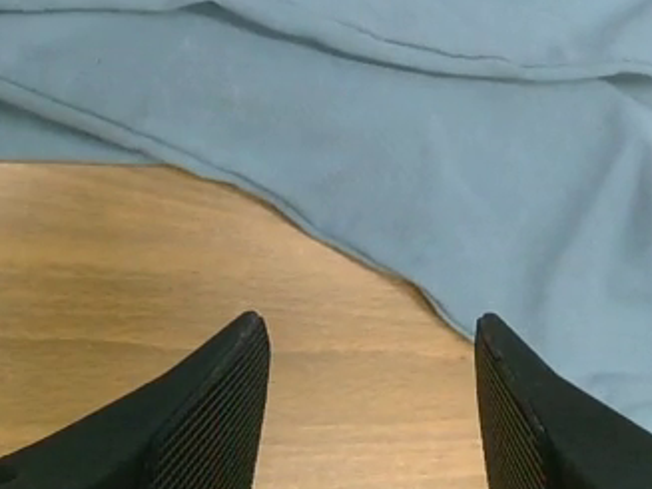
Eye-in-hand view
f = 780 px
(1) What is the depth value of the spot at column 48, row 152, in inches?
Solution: approx. 9.9in
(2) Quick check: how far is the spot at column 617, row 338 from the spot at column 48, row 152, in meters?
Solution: approx. 0.237m
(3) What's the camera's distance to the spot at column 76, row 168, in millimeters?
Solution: approx. 254mm
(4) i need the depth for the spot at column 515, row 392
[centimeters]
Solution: approx. 10.1cm
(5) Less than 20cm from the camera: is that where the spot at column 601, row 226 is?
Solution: no
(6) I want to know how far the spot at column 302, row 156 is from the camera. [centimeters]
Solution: approx. 27.8cm
